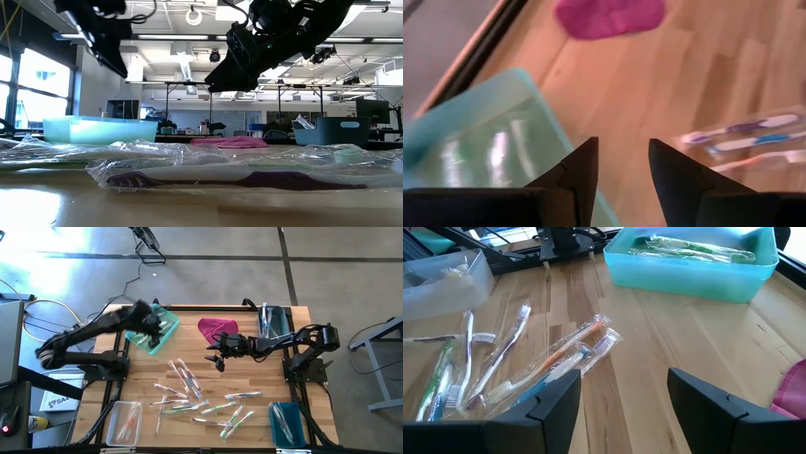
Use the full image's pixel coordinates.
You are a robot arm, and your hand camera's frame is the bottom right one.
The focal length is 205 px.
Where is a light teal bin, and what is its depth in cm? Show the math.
Location: (693, 265)
Endpoints: (607, 264), (776, 264)
Size in pixels = 776 - 607 = 169 px
Actual size ~ 24.0 cm
Distance from the camera = focal length * actual size / size in pixels = 205 * 24.0 / 169 = 29.1 cm
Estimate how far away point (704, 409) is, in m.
0.07
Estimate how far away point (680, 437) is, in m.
0.20
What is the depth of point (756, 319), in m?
0.29
